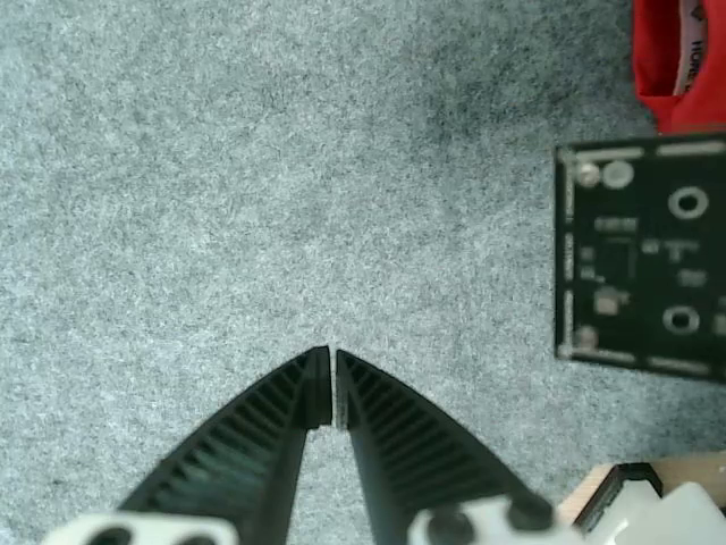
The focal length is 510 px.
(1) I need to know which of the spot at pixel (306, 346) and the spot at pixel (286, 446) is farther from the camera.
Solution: spot at pixel (306, 346)
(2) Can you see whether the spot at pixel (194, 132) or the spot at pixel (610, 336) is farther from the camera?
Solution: spot at pixel (194, 132)
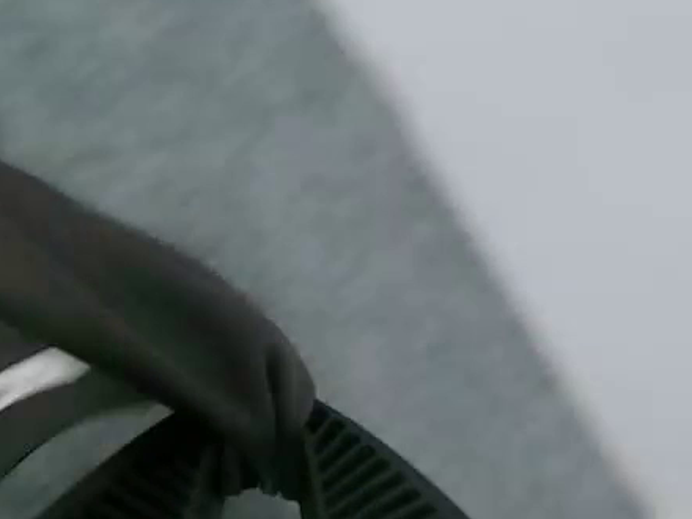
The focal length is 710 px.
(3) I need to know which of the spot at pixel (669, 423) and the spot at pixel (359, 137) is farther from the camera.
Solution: spot at pixel (669, 423)
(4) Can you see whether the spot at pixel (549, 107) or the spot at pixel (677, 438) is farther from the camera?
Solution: spot at pixel (677, 438)
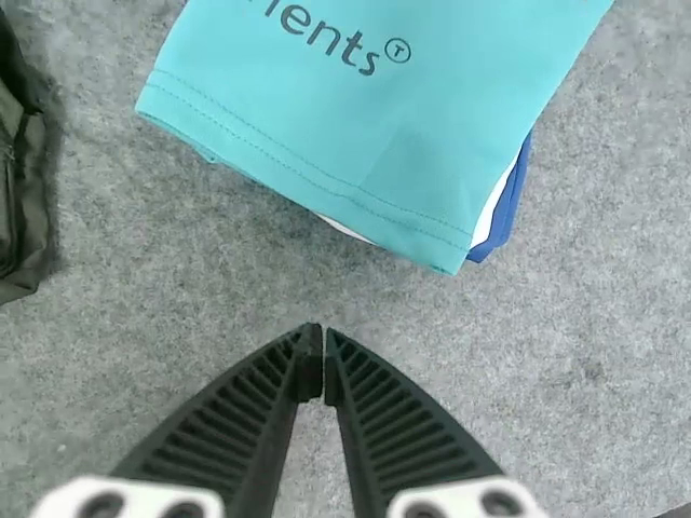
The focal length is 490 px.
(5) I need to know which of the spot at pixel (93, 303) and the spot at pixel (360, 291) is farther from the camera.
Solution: spot at pixel (360, 291)
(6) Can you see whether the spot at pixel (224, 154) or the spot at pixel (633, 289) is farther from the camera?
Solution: spot at pixel (633, 289)
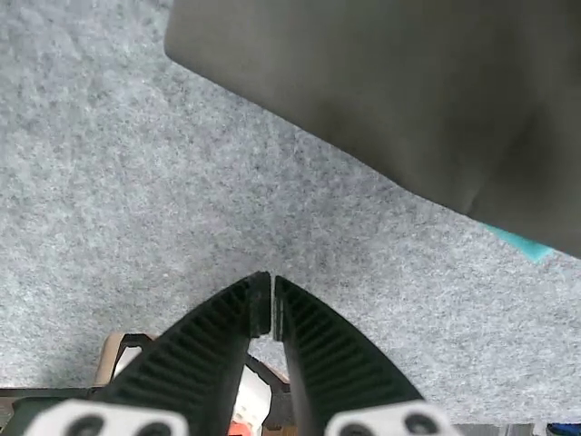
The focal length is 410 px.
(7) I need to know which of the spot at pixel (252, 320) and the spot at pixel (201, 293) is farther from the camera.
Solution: spot at pixel (201, 293)
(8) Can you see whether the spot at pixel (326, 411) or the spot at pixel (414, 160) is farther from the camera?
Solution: spot at pixel (414, 160)
